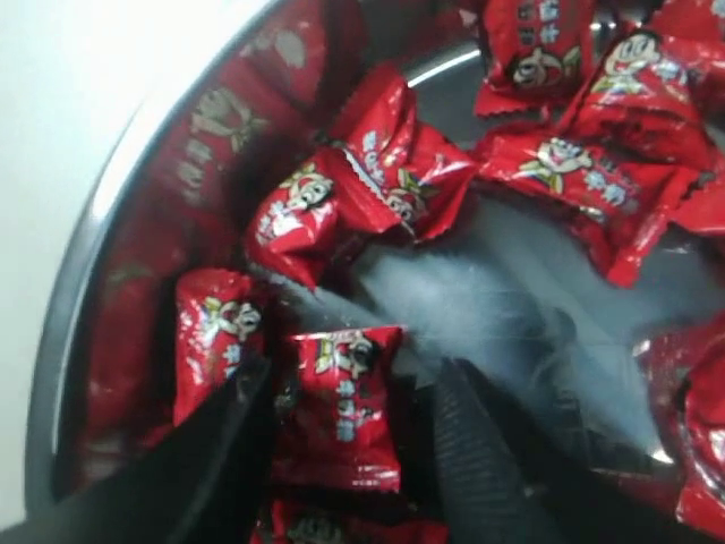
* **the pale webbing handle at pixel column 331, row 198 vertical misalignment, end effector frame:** not found
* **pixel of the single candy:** column 338, row 423
